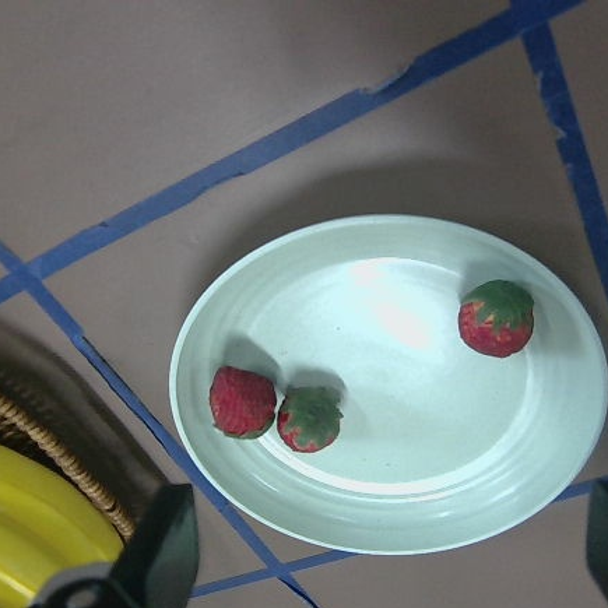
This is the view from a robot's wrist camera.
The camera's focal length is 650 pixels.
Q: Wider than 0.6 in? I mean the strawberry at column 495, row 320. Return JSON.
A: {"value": true}
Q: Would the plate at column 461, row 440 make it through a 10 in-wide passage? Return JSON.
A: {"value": true}
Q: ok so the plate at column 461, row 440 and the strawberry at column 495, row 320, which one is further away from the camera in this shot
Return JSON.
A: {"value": "plate"}
